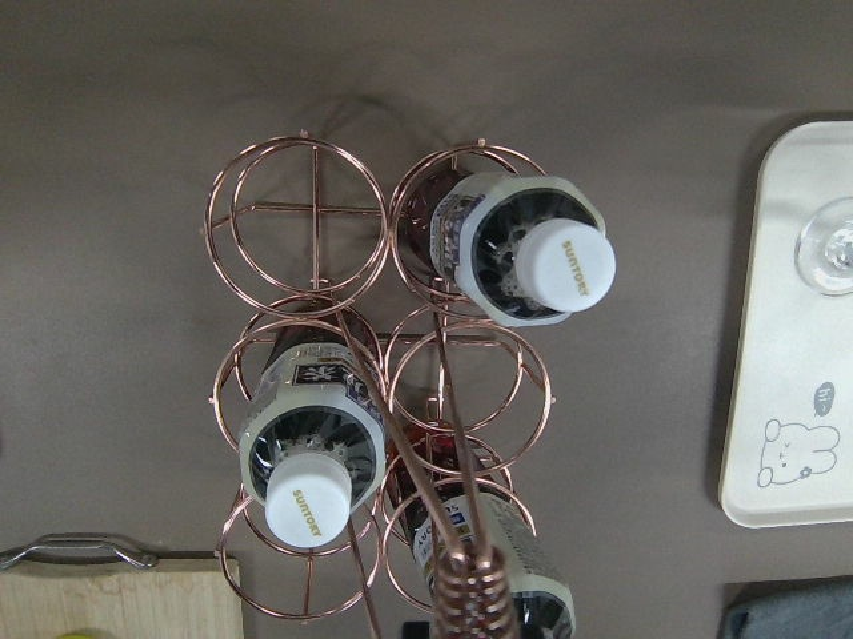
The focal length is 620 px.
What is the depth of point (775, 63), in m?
0.39
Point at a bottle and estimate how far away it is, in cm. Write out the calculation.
Pixel: (312, 438)
Opposite edges: (249, 414), (384, 467)
Size in the image = √((384 − 249)² + (467 − 414)²) = 145 px
Actual size ≈ 6.4 cm
Distance from the camera = focal length × actual size ÷ size in the image = 620 × 6.4 ÷ 145 = 27.4 cm
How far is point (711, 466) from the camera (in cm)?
48.1
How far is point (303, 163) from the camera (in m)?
0.40
